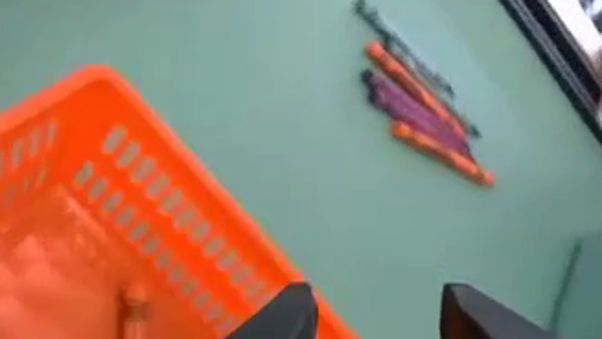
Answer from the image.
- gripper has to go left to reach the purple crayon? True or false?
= False.
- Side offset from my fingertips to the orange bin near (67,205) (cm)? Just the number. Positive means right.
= -11
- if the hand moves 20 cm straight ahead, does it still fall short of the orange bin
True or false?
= False.
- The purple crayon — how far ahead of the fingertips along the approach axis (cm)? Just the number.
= 26
